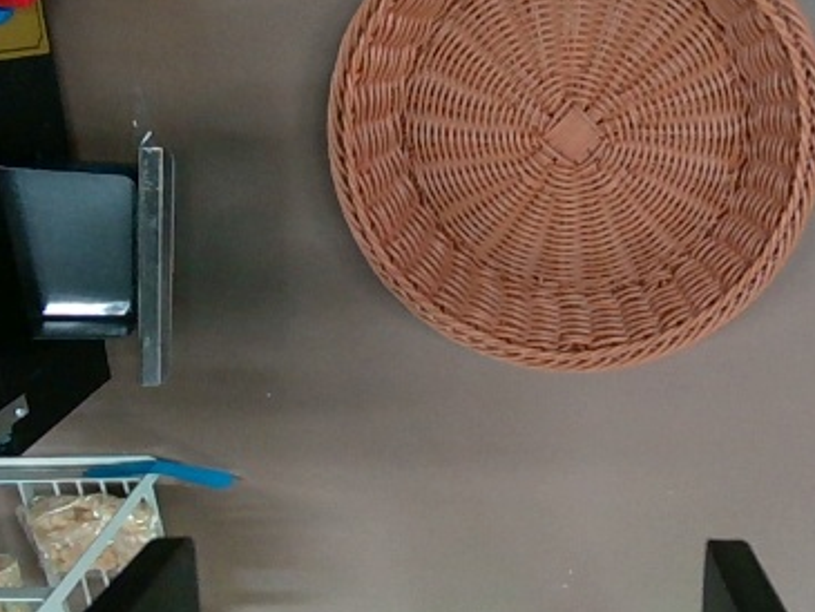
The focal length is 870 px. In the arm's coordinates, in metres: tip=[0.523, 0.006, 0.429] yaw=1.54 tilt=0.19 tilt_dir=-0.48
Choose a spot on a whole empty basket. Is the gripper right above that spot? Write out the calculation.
Whole empty basket: pixel (581, 121)
Spot straight below the gripper: (552, 144)
Offset right in the picture ≈ 0.019 m
Offset up in the picture ≈ 0.015 m
Picture right, in the arm's axes = (cos(yaw), sin(yaw)) = (cos(1.54), sin(1.54)) = (0.031, 1.000)
Picture up, in the arm's axes = (-sin(yaw), cos(yaw)) = (-1.000, 0.031)
Move = offset right · picture right + offset up · picture up = 0.019 · (0.031, 1.000) + 0.015 · (-1.000, 0.031) = (-0.014, 0.019) m
New position = tip + move = (0.523, 0.006) + (-0.014, 0.019) = (0.509, 0.025) m
Distance to move = √((-0.014)² + 0.019²) = 0.024 m
Lined up (within 0.02 m)? 0.024 ≥ 0.02, so no
